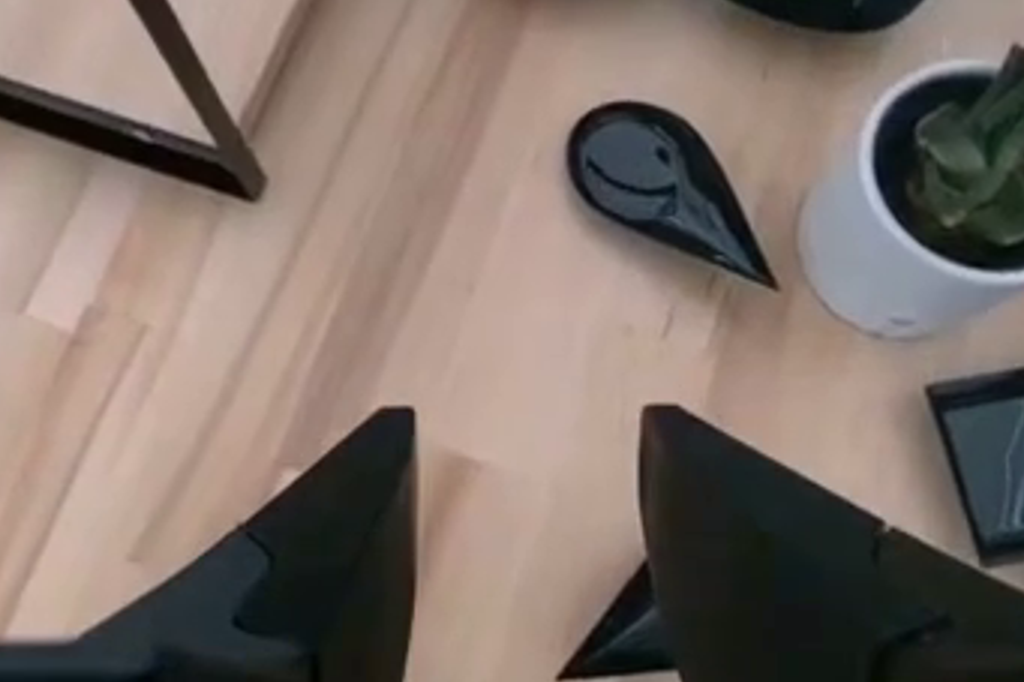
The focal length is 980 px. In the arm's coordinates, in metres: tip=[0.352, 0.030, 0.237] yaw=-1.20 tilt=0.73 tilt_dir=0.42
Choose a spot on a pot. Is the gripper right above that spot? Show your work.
Pot: pixel (902, 292)
Going straight down, the gripper lands at: (508, 604)
Error right in the image ≈ 0.129 m
Error up in the image ≈ 0.092 m
Image right, in the arm's axes = (cos(yaw), sin(yaw)) = (cos(-1.20), sin(-1.20)) = (0.362, -0.932)
Image up, in the arm's axes = (-sin(yaw), cos(yaw)) = (0.932, 0.362)
Move = error right · image right + error up · image up = 0.129 · (0.362, -0.932) + 0.092 · (0.932, 0.362) = (0.132, -0.087) m
Goal = tip + move = (0.352, 0.030) + (0.132, -0.087) = (0.484, -0.057) m
Distance to move = √(0.132² + (-0.087)²) = 0.158 m
Lined up (within 0.02 m)? 0.158 ≥ 0.02, so no
